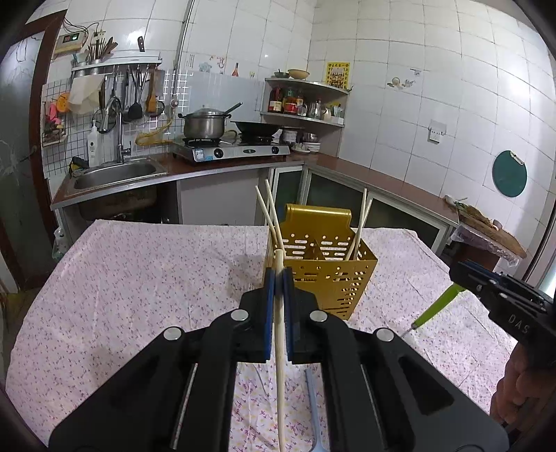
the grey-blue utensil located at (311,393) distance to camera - 21 cm.
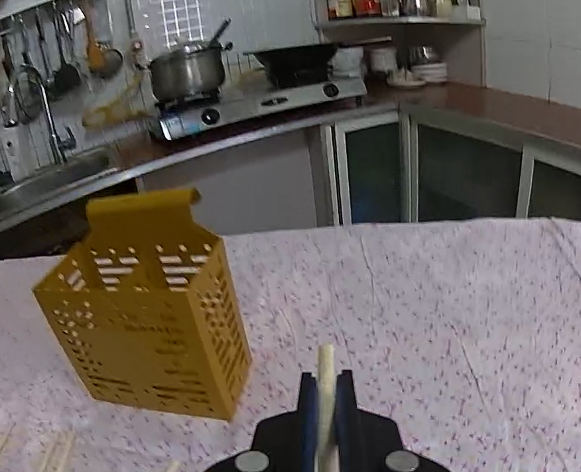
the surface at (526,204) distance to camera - 103 cm.
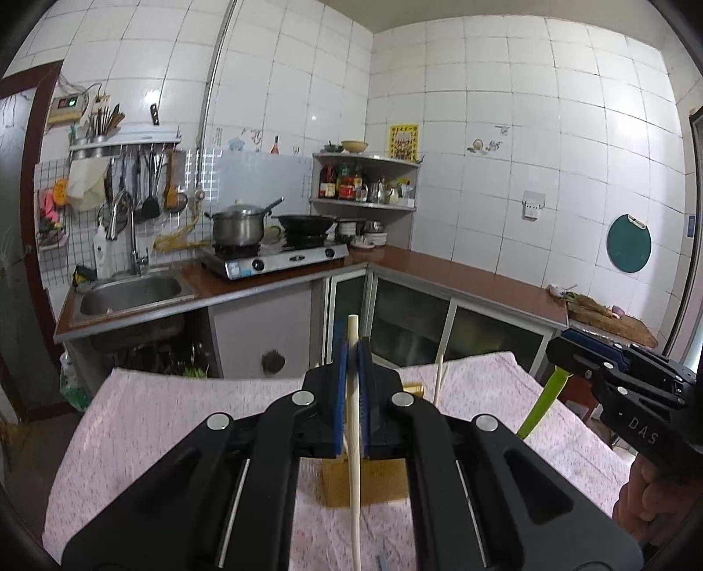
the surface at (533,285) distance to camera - 143 cm.
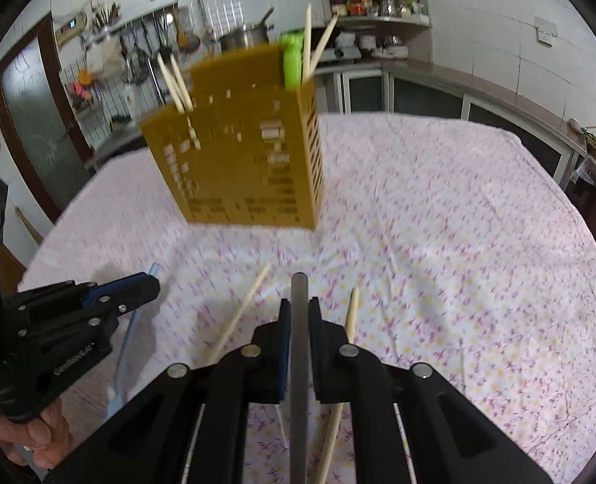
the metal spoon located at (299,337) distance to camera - 11 cm.
